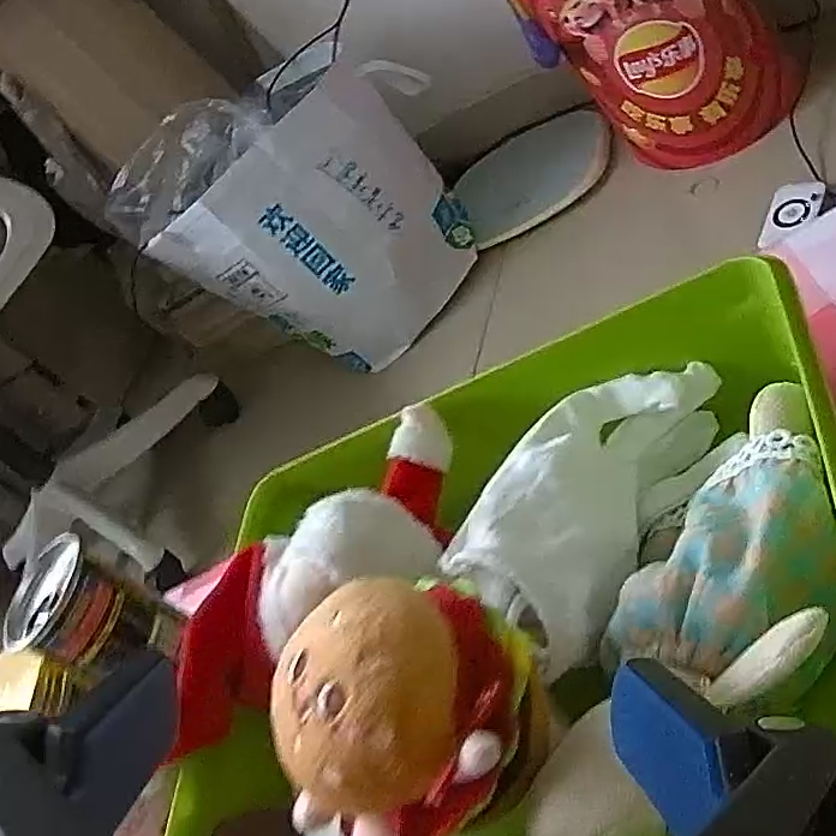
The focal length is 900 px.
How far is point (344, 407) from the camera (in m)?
1.161
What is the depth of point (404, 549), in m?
0.298
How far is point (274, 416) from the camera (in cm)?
126.8
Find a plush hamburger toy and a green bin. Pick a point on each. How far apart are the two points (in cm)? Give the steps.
Plush hamburger toy: pixel (407, 694), depth ≈ 21.3 cm
Green bin: pixel (734, 316), depth ≈ 29.8 cm
Difference across the image ≈ 15.9 cm
Depth difference = 29.8 − 21.3 = 8.5 cm
Total distance = √(difference across the image² + depth difference²) = √(15.9² + 8.5²) = 18.0 cm
